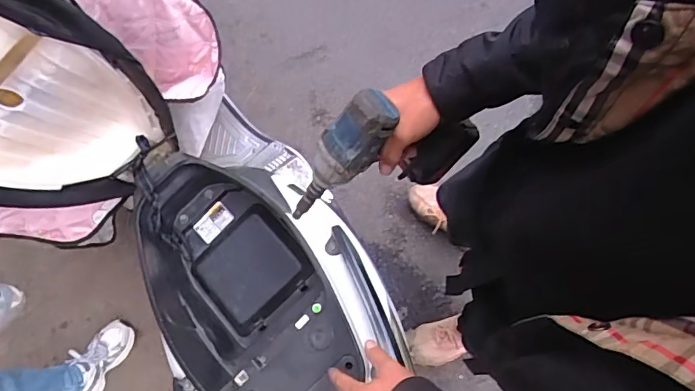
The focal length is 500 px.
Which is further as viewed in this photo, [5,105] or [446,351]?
[446,351]

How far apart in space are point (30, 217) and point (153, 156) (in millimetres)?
297

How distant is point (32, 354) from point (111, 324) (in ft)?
0.886

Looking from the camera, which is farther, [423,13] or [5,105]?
[423,13]

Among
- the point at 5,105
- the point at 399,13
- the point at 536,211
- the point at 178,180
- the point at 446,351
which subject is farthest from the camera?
the point at 399,13

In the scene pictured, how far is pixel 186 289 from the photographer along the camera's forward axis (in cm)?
108.7

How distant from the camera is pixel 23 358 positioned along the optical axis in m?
1.506

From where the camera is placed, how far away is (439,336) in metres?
1.386

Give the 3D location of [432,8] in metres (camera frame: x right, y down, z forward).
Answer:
(0.306, -0.671, 1.793)

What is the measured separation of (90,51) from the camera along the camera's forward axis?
2.560ft

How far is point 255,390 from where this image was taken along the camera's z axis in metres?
0.794

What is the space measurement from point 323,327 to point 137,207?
50.9 centimetres

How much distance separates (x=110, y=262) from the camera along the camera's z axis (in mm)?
1518

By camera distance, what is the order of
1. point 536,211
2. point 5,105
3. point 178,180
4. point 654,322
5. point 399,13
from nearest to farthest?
point 654,322 < point 536,211 < point 5,105 < point 178,180 < point 399,13

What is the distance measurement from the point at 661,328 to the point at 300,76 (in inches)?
63.54

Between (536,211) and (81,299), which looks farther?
(81,299)

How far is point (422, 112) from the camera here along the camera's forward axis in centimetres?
56.0

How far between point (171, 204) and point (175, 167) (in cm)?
8.6

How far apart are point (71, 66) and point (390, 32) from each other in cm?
117.9

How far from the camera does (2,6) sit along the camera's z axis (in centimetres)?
65.0

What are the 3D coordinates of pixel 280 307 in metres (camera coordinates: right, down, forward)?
(-0.141, 0.235, 1.049)

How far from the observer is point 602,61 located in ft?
0.906

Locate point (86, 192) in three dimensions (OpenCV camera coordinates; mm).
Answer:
(-509, -6, 972)
